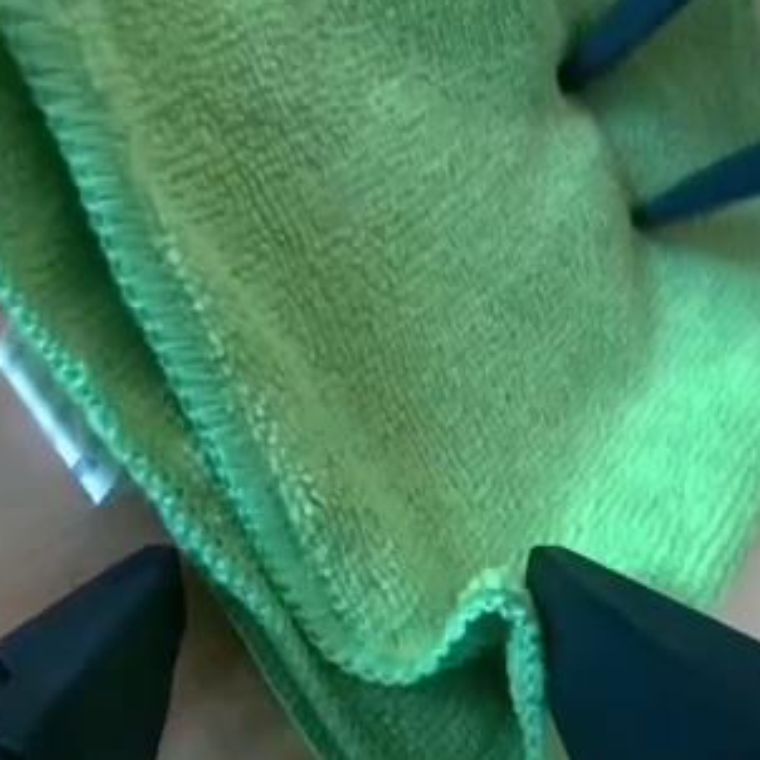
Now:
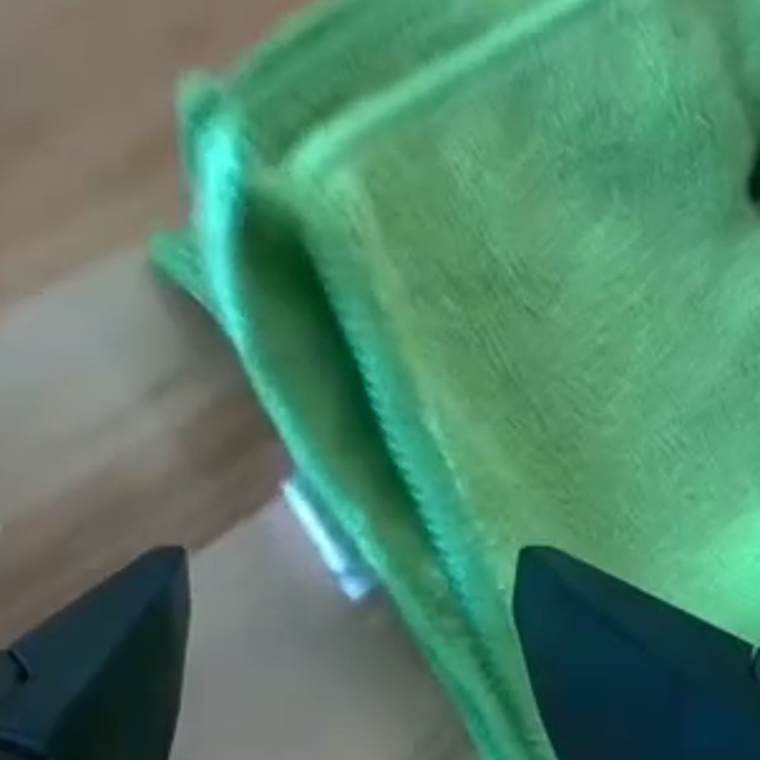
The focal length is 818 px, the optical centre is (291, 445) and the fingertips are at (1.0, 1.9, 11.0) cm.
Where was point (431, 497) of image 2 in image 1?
[179, 353]
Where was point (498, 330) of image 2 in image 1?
[270, 176]
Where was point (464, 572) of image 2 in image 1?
[223, 449]
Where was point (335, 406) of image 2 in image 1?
[44, 231]
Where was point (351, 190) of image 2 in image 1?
out of view
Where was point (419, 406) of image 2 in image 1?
[165, 252]
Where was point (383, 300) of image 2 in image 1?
[113, 113]
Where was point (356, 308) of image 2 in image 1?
[73, 115]
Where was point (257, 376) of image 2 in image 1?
out of view
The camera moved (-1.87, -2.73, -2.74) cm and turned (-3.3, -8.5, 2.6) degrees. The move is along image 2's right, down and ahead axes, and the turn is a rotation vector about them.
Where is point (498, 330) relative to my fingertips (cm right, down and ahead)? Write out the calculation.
In image 1: (270, 176)
Lens distortion: small
Corrected for the turn = (270, 176) rotated by (3.3, 8.5, -2.6) degrees = (379, 119)
Shift in y = 119 - 330 = -211 px
Pixels from centre = 119 - 445 = -326 px
Depth = (focal length · move down - pixels from centre · move ahead) / shift = (818 · (-2.73) - (-326) · (-2.74)) / (-211) = (-2233.14 - 893.24) / (-211) = -3126.38 / (-211) = 14.8 cm
Right of the camera = (x - centre x) · depth / focal length = (498 - 291) · 14.8 / 818 = 3.7 cm
Down from the camera = (y - centre y) · depth / focal length = (330 - 445) · 14.8 / 818 = -2.1 cm
Offset = (right, down, depth) - fingertips = (3.7, -2.1, 14.8) - (1.0, 1.9, 11.0) = (2.7, -4.0, 3.8) cm
Between the fingers? no
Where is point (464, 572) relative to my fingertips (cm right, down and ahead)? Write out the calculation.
In image 1: (223, 449)
Lens distortion: small
Corrected for the turn = (223, 449) rotated by (3.3, 8.5, -2.6) degrees = (344, 402)
Shift in y = 402 - 572 = -170 px
Pixels from centre = 402 - 445 = -43 px
Depth = (focal length · move down - pixels from centre · move ahead) / shift = (818 · (-2.73) - (-43) · (-2.74)) / (-170) = (-2233.14 - 117.82) / (-170) = -2350.96 / (-170) = 13.8 cm
Right of the camera = (x - centre x) · depth / focal length = (464 - 291) · 13.8 / 818 = 2.9 cm
Down from the camera = (y - centre y) · depth / focal length = (572 - 445) · 13.8 / 818 = 2.1 cm
Offset = (right, down, depth) - fingertips = (2.9, 2.1, 13.8) - (1.0, 1.9, 11.0) = (1.9, 0.2, 2.8) cm
Between the fingers? no
